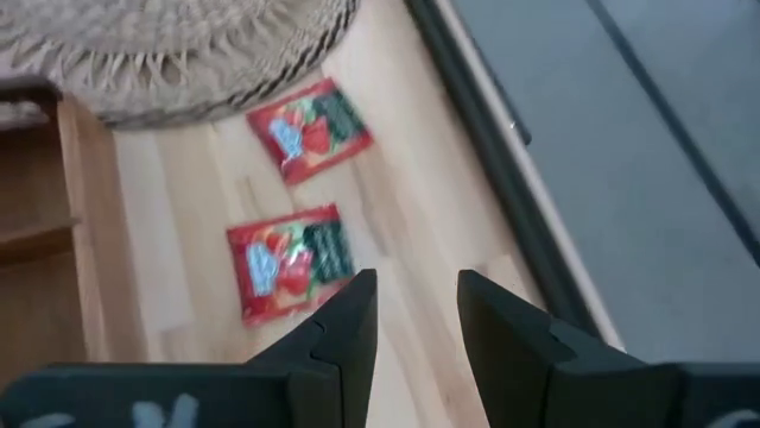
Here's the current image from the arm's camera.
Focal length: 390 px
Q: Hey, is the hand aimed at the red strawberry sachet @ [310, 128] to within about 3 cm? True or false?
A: false
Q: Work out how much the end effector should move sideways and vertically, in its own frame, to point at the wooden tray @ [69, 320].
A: 19.0 cm left, then 7.7 cm down
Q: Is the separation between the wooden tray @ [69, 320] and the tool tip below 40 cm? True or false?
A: true
